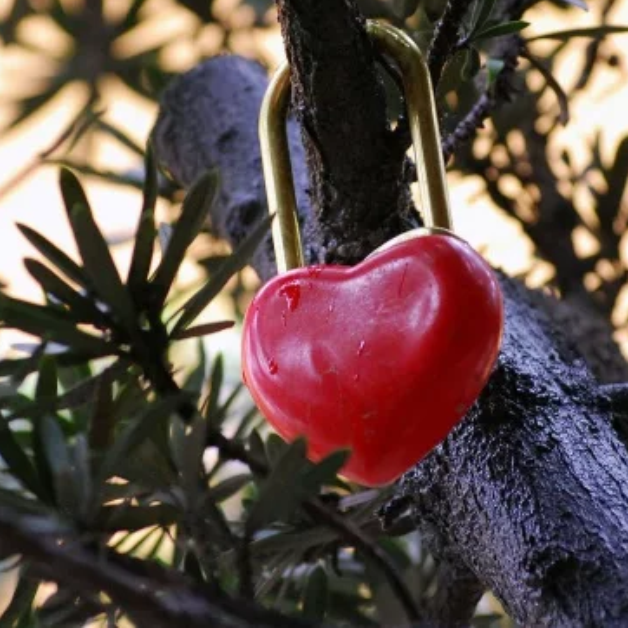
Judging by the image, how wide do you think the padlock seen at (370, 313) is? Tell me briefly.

Something like 37 mm.

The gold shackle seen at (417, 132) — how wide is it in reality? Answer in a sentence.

That'd be about 31 mm.

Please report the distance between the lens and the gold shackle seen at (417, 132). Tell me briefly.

Roughly 294 mm from the viewpoint.

